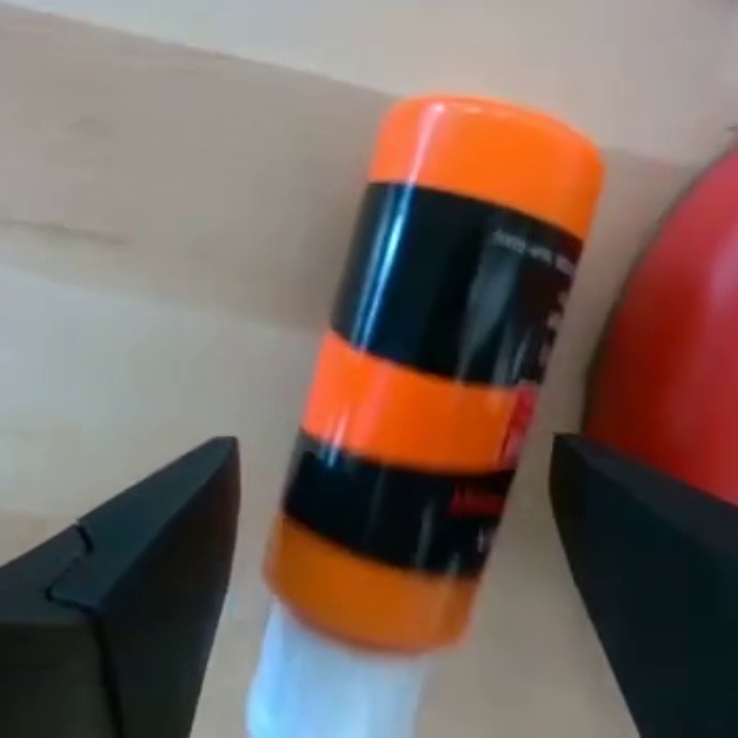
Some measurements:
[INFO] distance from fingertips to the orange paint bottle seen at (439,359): 0.03 m.
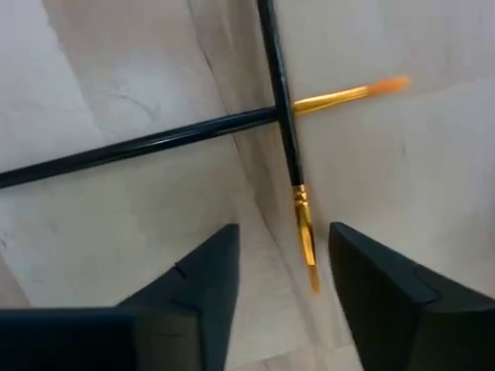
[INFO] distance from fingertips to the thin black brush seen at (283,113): 0.04 m.
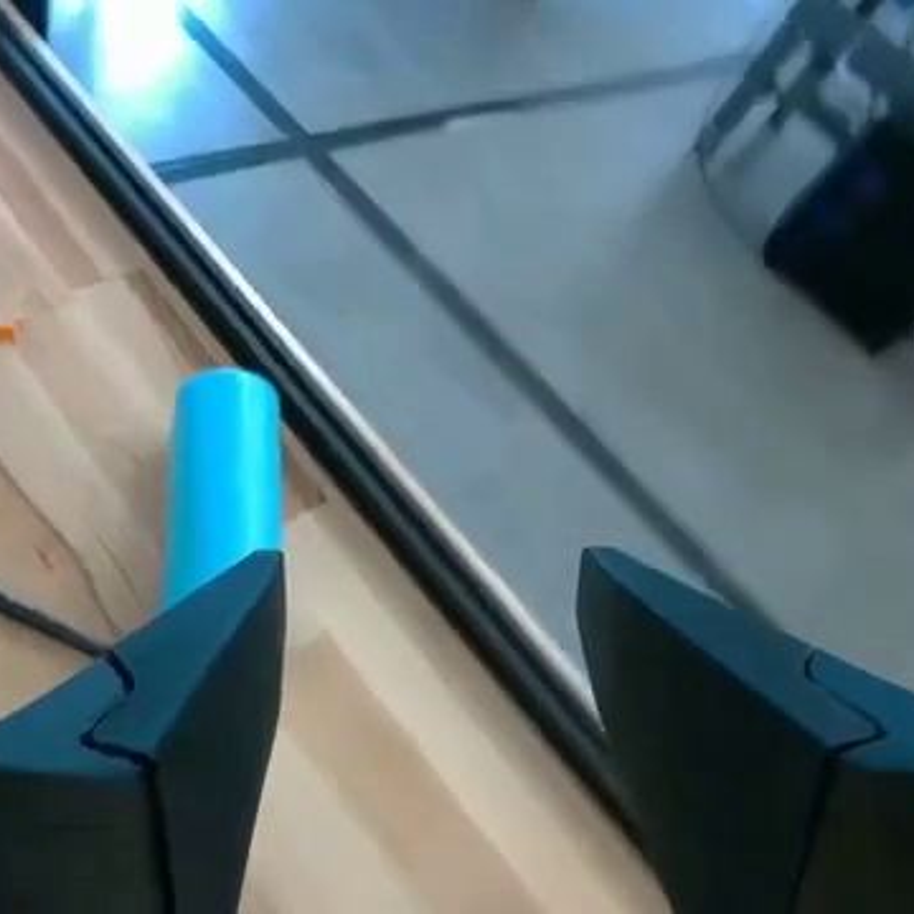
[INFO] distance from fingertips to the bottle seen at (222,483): 0.25 m.
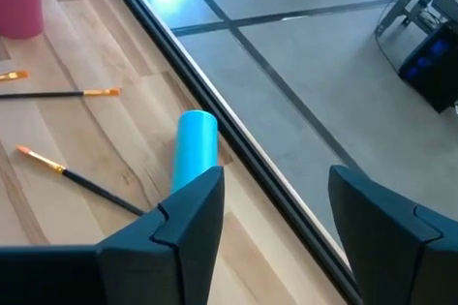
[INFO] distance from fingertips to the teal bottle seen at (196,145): 0.26 m.
